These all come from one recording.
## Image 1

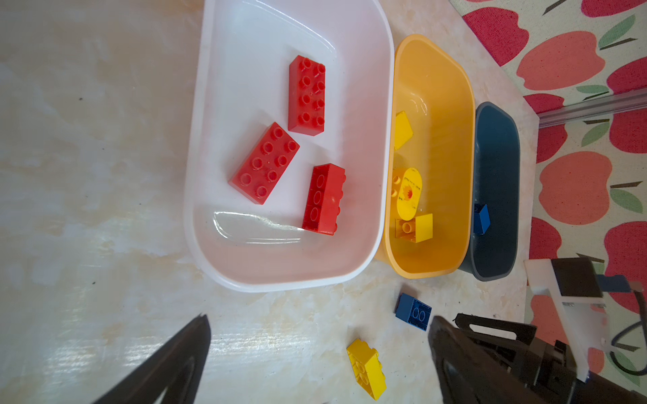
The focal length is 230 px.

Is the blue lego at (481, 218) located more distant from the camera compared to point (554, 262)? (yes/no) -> Yes.
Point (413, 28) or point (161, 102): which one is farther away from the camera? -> Point (413, 28).
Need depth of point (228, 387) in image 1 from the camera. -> 7.9 in.
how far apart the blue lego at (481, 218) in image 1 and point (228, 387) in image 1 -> 16.5 in.
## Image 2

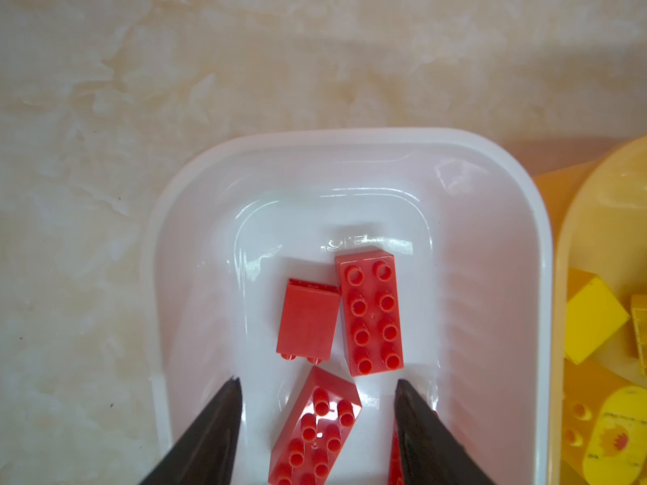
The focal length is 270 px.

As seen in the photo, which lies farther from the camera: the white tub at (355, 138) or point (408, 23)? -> Point (408, 23).
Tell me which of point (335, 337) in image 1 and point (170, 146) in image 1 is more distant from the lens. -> Point (335, 337) in image 1.
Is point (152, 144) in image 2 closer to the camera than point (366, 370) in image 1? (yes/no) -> Yes.
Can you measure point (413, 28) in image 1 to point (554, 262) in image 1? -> 13.2 in.
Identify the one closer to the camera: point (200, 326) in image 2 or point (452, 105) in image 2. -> Point (200, 326) in image 2.
